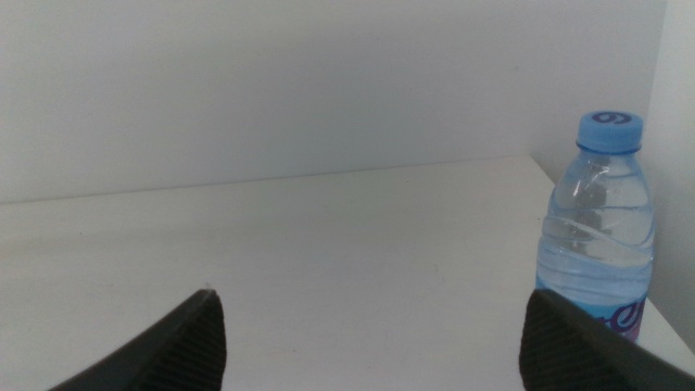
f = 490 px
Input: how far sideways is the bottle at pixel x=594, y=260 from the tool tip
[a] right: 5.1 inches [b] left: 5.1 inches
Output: [a]
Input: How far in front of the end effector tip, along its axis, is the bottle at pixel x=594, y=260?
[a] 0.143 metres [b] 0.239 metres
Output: [a]
